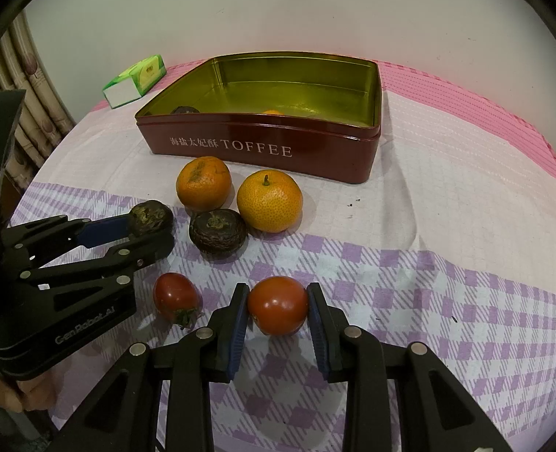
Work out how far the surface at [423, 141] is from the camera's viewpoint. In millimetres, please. Estimated at 193mm.
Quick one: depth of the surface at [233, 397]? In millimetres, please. The depth is 100mm.
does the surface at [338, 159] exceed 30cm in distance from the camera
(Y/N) N
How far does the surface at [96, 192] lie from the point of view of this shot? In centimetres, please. Its depth is about 20.4cm.
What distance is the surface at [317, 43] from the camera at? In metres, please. Estimated at 0.337m.
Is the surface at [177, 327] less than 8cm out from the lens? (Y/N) N
